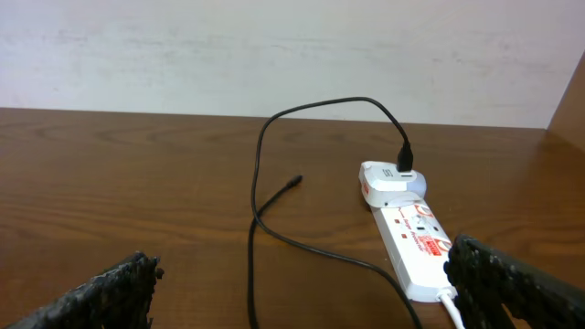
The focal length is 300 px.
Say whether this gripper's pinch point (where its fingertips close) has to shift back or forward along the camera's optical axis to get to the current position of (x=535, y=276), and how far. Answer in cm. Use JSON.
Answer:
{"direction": "back", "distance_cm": 3.2}

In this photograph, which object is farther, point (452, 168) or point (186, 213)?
point (452, 168)

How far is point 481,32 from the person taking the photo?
51.2cm

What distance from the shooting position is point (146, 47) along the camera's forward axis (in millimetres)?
546

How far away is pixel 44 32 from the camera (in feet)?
1.775

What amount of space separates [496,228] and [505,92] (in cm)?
34.5

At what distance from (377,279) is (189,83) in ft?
1.592

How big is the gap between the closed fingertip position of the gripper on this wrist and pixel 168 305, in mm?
209

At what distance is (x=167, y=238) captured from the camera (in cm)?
31.8

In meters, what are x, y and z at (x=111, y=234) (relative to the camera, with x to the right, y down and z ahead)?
(-0.194, 0.078, 0.320)

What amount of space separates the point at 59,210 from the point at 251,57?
381 mm

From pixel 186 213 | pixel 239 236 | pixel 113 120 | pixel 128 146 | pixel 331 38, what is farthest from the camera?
pixel 113 120

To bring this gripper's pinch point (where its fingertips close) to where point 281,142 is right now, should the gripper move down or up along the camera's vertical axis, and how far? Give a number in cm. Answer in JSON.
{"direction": "up", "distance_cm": 7.1}

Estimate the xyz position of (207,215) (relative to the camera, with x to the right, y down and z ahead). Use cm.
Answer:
(-9.6, 6.1, 34.9)

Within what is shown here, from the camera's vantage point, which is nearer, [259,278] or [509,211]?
[259,278]

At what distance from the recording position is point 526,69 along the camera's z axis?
53.7 centimetres

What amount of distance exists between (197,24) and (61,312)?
1.812 ft

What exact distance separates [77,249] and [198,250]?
0.124 m

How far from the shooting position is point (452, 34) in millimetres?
516

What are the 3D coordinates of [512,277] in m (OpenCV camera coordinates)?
(0.050, 0.026, 0.066)

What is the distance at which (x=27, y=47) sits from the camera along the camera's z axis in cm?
55.5

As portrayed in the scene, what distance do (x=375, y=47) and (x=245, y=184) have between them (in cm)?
34.3

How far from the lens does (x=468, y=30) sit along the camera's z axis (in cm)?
51.2

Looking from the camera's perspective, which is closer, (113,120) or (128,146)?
(128,146)

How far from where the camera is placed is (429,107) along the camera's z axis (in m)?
0.579

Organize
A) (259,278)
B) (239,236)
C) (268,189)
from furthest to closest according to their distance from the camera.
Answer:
(268,189)
(239,236)
(259,278)

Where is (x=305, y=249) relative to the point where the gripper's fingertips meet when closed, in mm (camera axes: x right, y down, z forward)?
(17, 55, 214)
